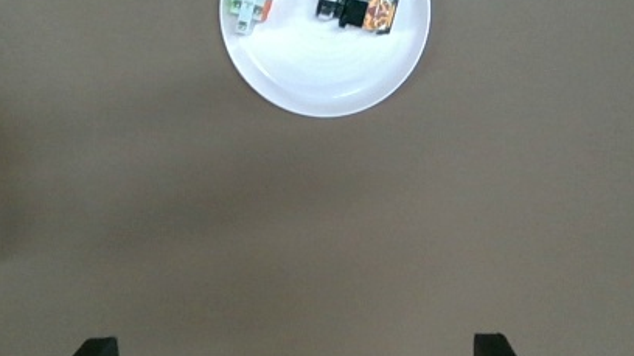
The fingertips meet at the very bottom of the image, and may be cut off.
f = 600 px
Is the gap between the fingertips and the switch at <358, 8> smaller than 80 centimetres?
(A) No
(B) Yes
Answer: B
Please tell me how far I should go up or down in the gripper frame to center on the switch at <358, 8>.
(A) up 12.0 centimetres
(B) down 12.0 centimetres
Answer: A
